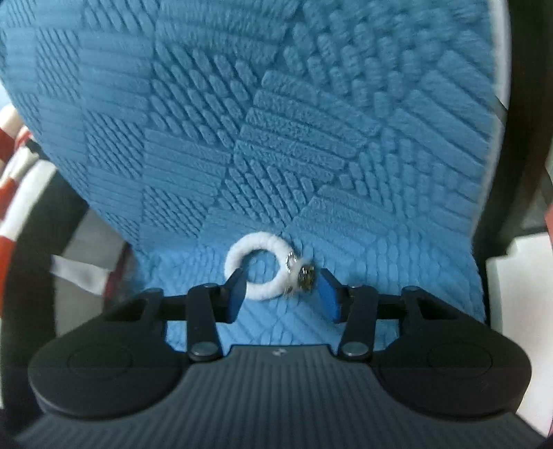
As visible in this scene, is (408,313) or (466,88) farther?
(466,88)

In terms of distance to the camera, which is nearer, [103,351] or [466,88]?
[103,351]

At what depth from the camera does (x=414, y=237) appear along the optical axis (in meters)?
0.182

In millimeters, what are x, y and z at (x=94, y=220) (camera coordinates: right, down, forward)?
(-233, 13, 252)

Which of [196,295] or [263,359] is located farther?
[196,295]

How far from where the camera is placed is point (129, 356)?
0.149 feet

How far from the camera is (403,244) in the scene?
0.184 meters

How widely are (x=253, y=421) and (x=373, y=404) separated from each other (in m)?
0.023

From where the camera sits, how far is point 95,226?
25.0 cm

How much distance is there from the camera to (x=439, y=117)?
10.8cm

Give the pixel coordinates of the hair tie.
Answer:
(262,271)

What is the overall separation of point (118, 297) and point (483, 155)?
39.9 centimetres

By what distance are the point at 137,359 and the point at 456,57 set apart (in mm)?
163

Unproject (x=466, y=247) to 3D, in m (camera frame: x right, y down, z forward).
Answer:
(0.146, 0.030, 0.160)

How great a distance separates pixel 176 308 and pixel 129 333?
2.4 centimetres

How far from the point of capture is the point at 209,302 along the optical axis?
0.078m

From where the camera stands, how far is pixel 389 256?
185 millimetres

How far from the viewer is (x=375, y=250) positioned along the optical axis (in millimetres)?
191
